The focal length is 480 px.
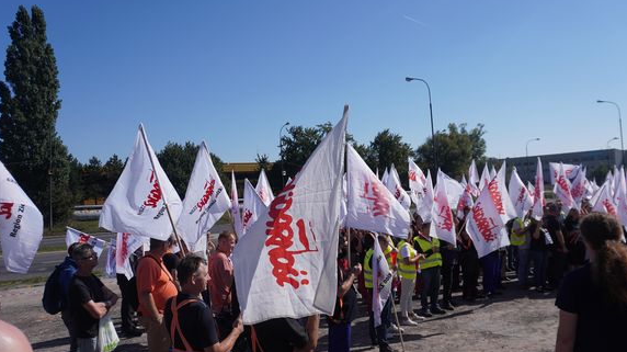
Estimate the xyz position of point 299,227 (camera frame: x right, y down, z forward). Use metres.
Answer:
(-0.11, 0.43, 4.03)

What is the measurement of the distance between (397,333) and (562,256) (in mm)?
5133

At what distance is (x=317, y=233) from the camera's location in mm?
4030

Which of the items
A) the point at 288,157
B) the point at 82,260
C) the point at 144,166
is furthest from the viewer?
the point at 288,157

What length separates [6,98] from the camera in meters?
35.5

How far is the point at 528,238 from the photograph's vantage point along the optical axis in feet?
37.0

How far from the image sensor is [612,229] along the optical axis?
307cm

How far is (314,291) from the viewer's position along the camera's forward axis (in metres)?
3.90

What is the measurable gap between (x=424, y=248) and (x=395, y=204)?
2.89 m

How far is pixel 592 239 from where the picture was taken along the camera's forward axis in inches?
123

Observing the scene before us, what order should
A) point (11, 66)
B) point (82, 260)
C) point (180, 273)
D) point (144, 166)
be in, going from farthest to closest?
point (11, 66) → point (144, 166) → point (82, 260) → point (180, 273)

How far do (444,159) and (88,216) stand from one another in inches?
1680

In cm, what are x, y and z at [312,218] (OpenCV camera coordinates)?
(0, 36, 405)

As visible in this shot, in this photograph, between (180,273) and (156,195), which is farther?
(156,195)

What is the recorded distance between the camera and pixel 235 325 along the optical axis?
158 inches

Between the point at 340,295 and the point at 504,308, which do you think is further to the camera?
the point at 504,308

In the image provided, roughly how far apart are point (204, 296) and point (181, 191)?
44416mm

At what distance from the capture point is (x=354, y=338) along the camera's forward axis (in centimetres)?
813

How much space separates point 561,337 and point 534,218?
31.4ft

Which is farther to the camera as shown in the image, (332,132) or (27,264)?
(27,264)

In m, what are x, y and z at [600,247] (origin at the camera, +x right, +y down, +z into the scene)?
(1.84, 0.46, 3.08)

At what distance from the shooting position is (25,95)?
1405 inches

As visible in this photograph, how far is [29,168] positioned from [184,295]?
3798 centimetres
